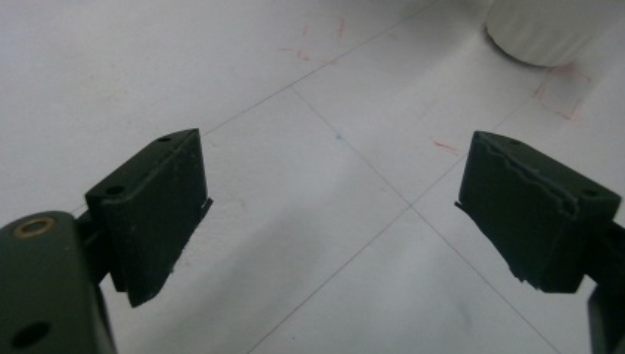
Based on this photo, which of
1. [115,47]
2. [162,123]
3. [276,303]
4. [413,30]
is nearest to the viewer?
[276,303]

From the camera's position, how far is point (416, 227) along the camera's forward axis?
0.487 feet

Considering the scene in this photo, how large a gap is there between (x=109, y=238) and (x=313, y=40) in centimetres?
17.0

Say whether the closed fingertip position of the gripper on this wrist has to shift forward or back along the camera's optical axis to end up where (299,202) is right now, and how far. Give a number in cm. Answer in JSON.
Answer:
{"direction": "forward", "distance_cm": 4.2}

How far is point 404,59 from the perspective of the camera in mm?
199

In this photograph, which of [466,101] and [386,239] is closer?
[386,239]

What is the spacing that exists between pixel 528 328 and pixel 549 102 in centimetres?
13.3

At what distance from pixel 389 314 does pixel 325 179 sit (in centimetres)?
6.6

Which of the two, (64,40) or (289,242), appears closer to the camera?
(289,242)

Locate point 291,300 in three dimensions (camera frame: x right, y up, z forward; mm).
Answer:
(-9, -50, 129)

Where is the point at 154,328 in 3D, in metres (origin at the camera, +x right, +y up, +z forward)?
(-0.060, -0.057, 0.120)

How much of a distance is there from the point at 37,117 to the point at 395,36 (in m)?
0.206

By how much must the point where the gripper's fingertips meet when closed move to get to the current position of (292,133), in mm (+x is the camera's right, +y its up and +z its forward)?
(-15, 18, 59)

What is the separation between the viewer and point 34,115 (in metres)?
0.158

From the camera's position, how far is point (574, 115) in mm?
188

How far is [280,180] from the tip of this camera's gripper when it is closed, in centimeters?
5.0

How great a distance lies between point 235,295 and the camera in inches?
5.05

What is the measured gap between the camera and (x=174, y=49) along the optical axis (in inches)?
7.34

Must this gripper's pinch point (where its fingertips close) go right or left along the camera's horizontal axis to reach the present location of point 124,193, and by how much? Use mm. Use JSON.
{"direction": "left", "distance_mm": 44}

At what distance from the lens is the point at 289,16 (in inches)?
8.17

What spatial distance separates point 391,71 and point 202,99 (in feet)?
0.364

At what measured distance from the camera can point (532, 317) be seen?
0.134 m

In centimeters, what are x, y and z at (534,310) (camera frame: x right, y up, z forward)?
(9.4, -5.7, 13.5)

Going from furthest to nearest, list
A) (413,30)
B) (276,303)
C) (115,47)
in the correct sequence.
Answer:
(413,30), (115,47), (276,303)

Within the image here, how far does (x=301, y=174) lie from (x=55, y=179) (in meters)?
0.112

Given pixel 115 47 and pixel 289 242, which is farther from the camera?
pixel 115 47

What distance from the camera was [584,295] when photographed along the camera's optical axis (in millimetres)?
136
